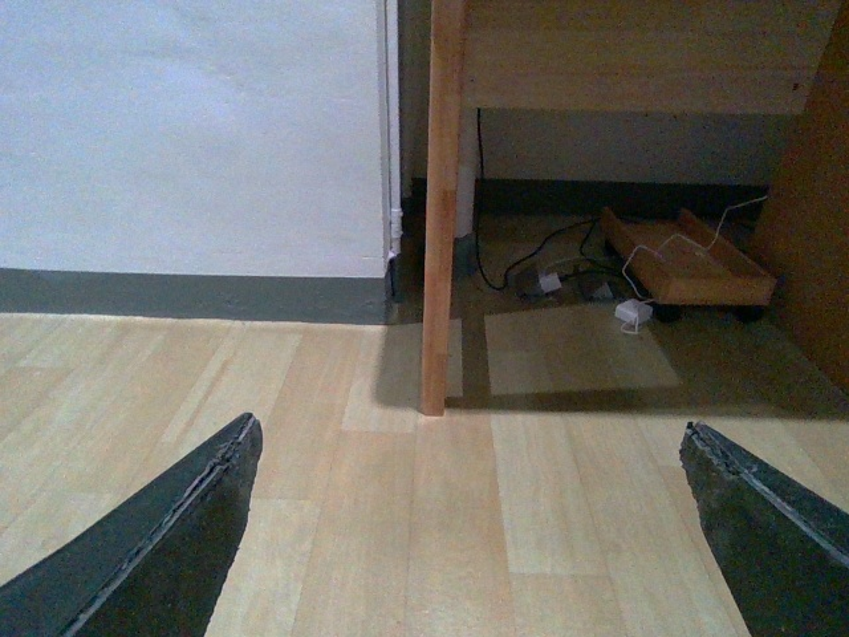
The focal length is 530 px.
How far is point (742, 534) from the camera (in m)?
0.084
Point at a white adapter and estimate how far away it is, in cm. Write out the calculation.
Position in the image: (632, 312)
Endpoints: (617, 306), (649, 318)
Size in pixels = sqrt((649 - 617)**2 + (318 - 306)**2) = 34 px
Actual size ~ 7.2 cm
Distance = focal length * actual size / size in pixels = 530 * 7.2 / 34 = 112.2 cm
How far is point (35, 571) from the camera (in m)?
0.063
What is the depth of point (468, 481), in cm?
77.7
